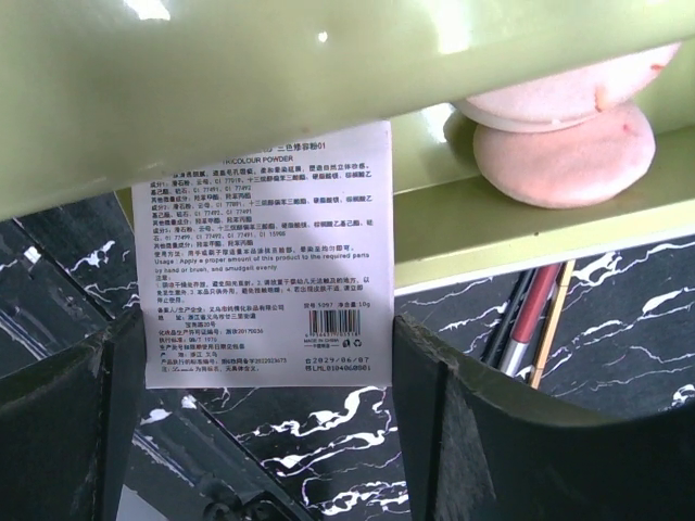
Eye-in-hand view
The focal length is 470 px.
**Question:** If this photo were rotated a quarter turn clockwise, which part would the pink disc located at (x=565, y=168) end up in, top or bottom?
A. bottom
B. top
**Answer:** A

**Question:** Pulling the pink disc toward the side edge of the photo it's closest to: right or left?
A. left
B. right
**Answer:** B

